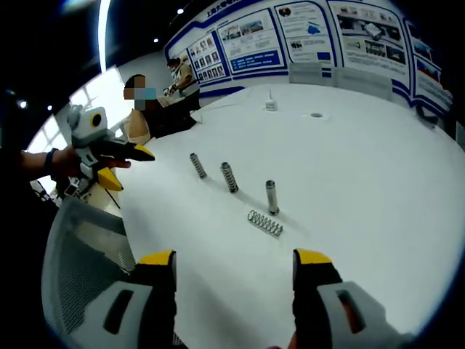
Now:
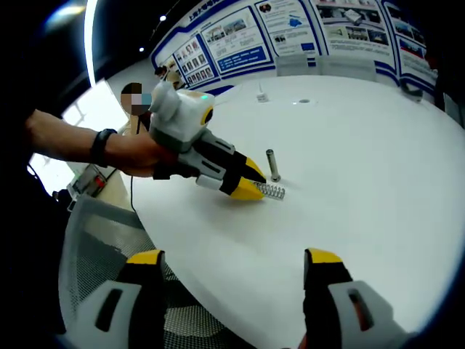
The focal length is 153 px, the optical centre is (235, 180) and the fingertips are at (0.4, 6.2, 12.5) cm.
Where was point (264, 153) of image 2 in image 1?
[264, 183]
